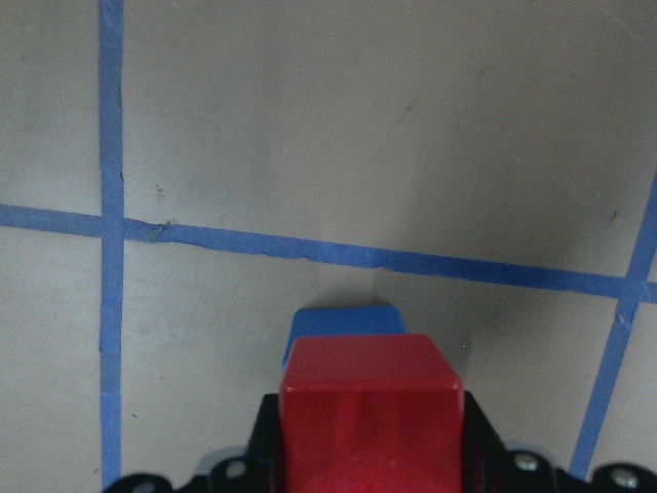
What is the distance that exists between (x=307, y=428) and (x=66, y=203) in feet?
0.500

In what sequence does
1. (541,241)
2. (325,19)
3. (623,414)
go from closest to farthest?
(325,19) < (541,241) < (623,414)

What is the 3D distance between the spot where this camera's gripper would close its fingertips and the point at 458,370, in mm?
84

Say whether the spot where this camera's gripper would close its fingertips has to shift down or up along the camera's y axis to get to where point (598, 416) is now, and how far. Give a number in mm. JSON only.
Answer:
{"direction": "down", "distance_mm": 26}

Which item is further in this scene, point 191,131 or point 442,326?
point 442,326

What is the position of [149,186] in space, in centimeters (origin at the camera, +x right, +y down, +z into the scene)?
(-7.9, -2.6, 20.9)

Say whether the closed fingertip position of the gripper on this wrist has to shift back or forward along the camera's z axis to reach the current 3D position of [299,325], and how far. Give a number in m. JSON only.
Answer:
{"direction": "forward", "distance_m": 0.048}

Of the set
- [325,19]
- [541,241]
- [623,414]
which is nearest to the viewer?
[325,19]

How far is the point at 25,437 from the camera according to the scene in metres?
0.242

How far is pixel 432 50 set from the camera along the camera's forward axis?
193 millimetres

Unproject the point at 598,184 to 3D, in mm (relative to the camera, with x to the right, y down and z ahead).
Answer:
(115, -27, 205)

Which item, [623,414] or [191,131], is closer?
[191,131]

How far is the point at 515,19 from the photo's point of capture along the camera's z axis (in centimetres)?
18.9

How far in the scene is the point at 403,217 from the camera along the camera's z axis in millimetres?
210

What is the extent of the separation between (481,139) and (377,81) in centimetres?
5.0

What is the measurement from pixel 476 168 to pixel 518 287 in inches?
2.29

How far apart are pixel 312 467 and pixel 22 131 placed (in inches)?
7.20

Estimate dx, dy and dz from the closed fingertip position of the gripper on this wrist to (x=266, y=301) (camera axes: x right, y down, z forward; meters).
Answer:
(-0.042, -0.032, 0.061)

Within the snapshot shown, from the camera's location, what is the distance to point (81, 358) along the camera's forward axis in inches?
9.07

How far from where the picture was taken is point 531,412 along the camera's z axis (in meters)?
0.234

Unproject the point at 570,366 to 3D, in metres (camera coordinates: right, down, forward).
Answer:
(0.114, 0.057, 0.227)

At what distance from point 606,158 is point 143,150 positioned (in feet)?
0.648

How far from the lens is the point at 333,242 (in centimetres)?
21.4

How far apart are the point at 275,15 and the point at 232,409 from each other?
180mm

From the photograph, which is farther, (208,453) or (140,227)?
(208,453)

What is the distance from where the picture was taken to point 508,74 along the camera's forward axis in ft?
0.638

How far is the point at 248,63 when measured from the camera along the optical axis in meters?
0.195
